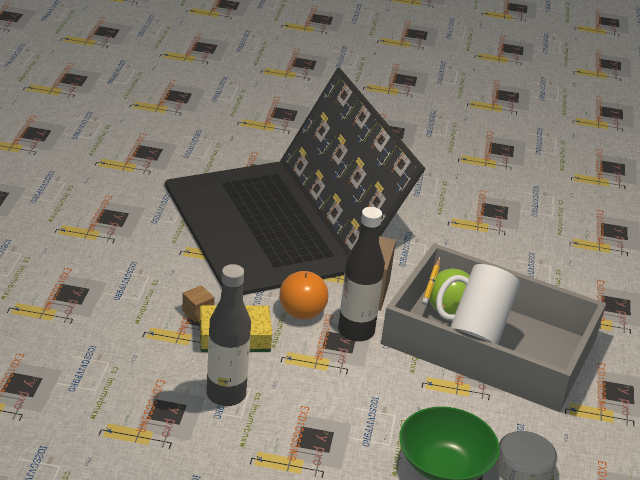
Query: Could you estimate how far the bottle @ [363, 281] is from the camera (meters)?
Result: 1.95
Query: Could you estimate how far the can @ [526, 457] is from the camera (meters)?
Result: 1.80
Query: Could you estimate how far the pencil @ [431, 283] is from the camera (meters)?
Result: 2.05
Query: Could you estimate how far the surface at [350, 32] is from the camera (meters)?
Result: 2.89
